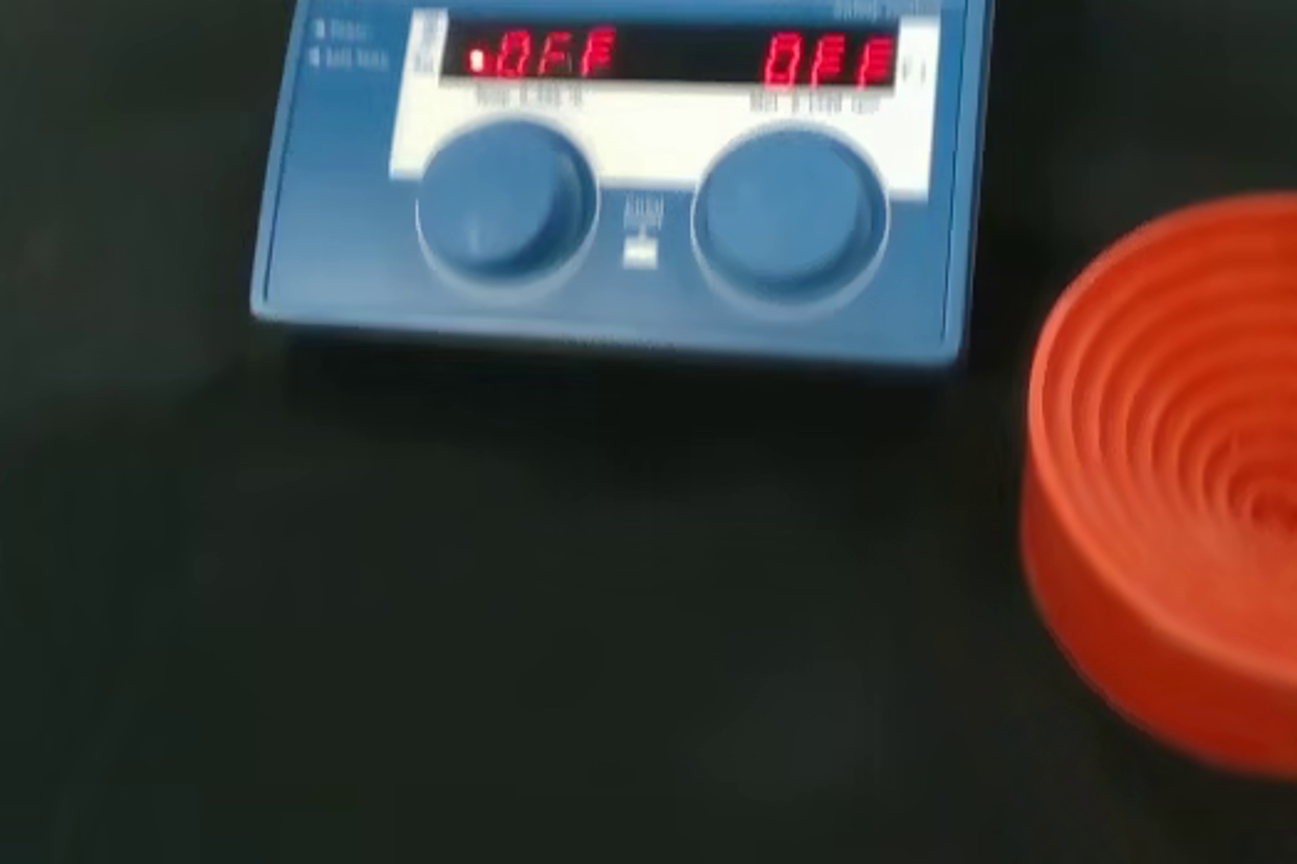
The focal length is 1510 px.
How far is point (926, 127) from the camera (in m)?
0.32
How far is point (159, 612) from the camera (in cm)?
32.6
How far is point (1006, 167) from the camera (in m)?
0.36
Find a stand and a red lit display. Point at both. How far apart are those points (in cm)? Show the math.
Stand: at (1258, 506), depth ≈ 28.4 cm
Red lit display: at (672, 53), depth ≈ 33.2 cm
Gap across the image ≈ 14.3 cm
Depth gap = 33.2 − 28.4 = 4.8 cm
Distance = √(gap across the image² + depth gap²) = √(14.3² + 4.8²) = 15.1 cm
